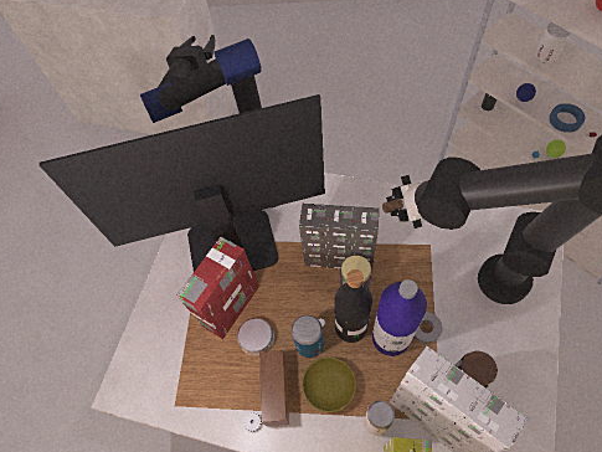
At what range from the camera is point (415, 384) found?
78.6 cm

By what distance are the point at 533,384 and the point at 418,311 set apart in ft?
1.261

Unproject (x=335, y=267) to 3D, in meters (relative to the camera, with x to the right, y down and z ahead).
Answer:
(0.086, 0.105, 1.191)

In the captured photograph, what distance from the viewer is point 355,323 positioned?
3.197ft

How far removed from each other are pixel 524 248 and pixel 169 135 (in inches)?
27.63

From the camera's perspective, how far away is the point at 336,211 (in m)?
1.038

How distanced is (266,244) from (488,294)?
556mm

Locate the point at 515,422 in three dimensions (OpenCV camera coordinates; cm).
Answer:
(32.8, 30.1, 71.4)

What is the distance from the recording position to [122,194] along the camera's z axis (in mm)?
954

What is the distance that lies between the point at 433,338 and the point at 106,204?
2.509 ft

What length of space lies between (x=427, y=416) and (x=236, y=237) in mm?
583

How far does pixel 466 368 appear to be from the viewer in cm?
93.1

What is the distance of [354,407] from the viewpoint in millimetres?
1029

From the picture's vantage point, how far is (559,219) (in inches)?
32.96

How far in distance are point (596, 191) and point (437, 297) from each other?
0.489 metres

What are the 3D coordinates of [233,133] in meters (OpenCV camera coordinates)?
(-0.123, -0.168, 0.888)

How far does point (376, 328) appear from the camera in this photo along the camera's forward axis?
998 mm

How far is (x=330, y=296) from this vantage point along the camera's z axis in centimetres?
116.1
